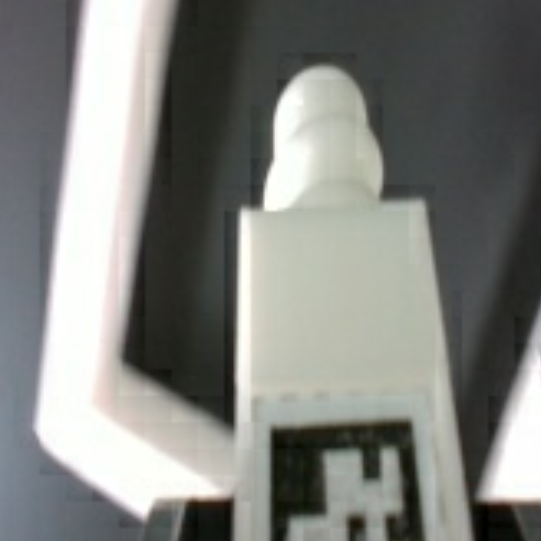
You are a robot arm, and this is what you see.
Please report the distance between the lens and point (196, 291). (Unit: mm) 257 millimeters
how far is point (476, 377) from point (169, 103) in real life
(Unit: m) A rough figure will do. 0.16 meters
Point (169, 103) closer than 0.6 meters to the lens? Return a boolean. true
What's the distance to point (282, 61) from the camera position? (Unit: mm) 228 millimeters
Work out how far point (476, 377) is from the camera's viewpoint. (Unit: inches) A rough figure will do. 9 inches
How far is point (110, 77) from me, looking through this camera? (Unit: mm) 241 millimeters
